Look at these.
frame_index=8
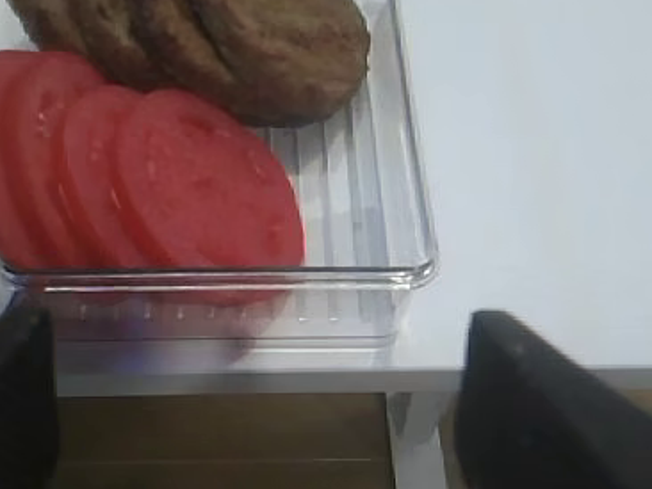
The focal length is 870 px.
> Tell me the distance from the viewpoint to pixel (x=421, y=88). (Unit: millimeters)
Roughly 374 mm.
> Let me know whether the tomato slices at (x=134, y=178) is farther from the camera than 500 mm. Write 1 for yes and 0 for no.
0
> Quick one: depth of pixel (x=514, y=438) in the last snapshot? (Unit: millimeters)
Roughly 103 mm.
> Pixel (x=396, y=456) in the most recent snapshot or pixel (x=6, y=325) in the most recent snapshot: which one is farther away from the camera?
Pixel (x=396, y=456) in the most recent snapshot.
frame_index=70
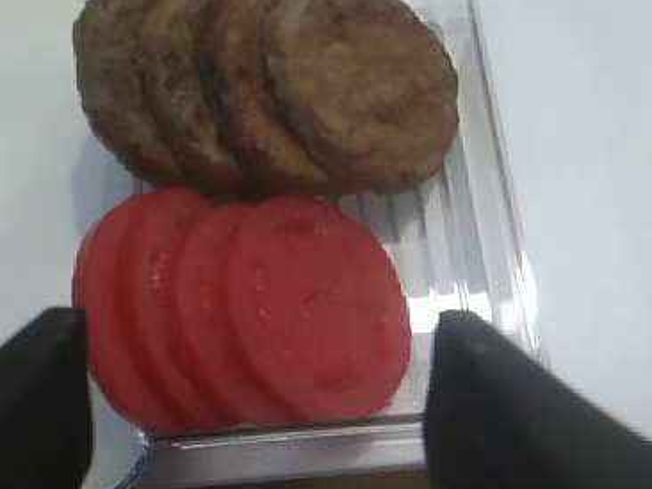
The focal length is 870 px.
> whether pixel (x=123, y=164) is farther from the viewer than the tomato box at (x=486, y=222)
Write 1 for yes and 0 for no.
0
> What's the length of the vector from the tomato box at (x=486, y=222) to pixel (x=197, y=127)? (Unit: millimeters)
Roughly 123 mm.
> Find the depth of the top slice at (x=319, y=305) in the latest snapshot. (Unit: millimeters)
Roughly 308 mm.
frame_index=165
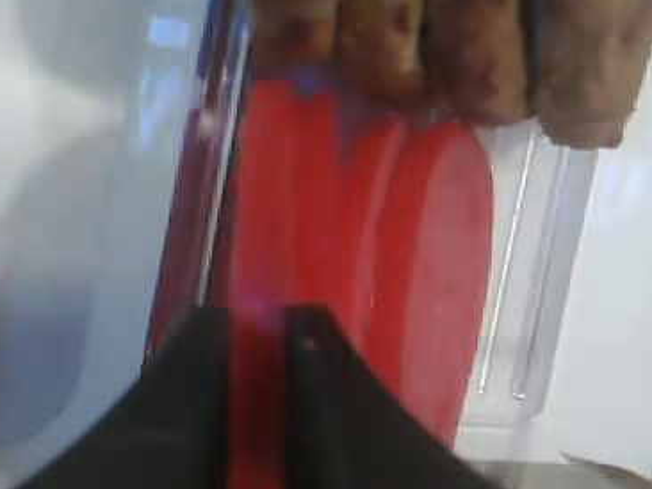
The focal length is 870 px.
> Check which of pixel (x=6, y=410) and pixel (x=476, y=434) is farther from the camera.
Pixel (x=476, y=434).
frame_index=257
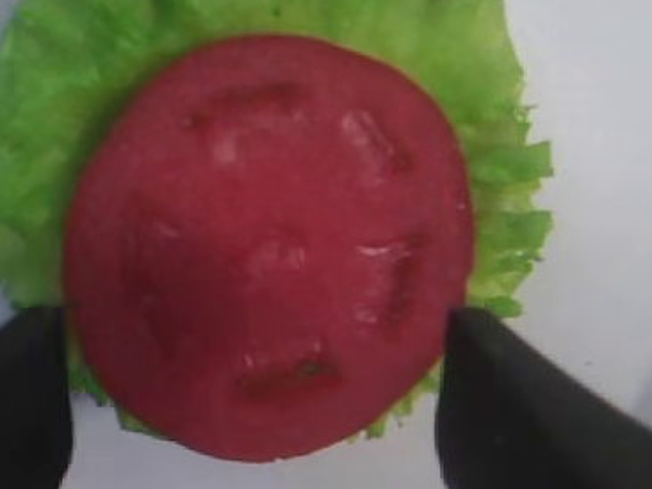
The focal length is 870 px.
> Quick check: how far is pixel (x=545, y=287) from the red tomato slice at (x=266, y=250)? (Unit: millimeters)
Roughly 85 mm.
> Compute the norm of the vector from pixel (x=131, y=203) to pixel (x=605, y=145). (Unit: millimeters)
Roughly 116 mm.
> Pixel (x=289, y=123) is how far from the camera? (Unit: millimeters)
Roughly 156 mm.
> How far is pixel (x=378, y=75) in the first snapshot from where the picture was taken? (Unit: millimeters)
Roughly 372 mm.
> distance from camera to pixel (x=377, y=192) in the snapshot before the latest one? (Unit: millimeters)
Roughly 175 mm.
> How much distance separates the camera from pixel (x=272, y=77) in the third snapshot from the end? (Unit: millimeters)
Roughly 310 mm.
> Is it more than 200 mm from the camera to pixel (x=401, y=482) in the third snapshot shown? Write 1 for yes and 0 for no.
0
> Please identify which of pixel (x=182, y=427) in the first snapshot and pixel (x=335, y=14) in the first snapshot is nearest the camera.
Pixel (x=335, y=14) in the first snapshot.
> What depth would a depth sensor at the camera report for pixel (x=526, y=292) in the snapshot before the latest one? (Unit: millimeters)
Roughly 255 mm.
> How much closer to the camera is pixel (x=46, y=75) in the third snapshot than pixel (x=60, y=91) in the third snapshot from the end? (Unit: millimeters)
195 mm.
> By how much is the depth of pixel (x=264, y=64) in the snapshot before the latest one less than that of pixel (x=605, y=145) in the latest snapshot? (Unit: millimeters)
55 mm.
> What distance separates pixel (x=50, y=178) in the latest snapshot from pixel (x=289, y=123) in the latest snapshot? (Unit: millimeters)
Roughly 46 mm.
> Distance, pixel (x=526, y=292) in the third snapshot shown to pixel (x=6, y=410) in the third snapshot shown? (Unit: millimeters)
Roughly 144 mm.
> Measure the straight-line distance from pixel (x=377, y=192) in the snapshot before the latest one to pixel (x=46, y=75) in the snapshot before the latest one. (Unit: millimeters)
Roughly 77 mm.
